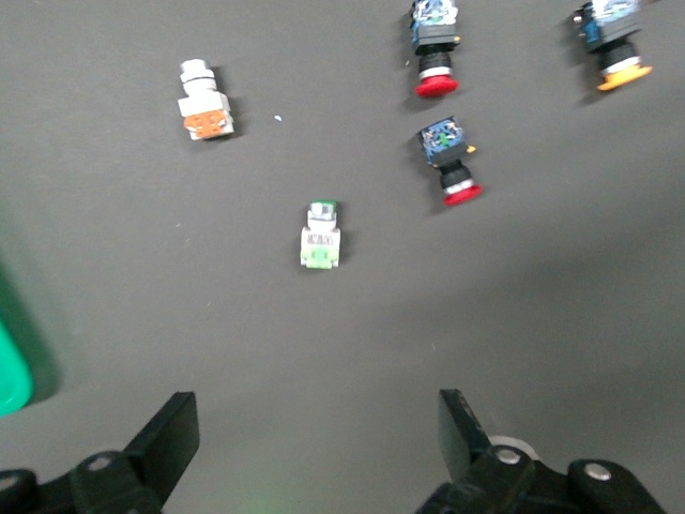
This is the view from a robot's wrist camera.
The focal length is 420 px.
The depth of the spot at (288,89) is 15.2 inches.
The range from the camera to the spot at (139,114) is 15.2 inches.
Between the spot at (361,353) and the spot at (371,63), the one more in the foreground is the spot at (371,63).
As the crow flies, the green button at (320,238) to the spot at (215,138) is 5.4 inches.
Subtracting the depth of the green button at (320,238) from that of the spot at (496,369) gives 2.7 inches.
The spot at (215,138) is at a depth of 15.5 inches.
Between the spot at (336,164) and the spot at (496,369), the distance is 11.2 inches.
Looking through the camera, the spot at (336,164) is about 15.9 inches away.
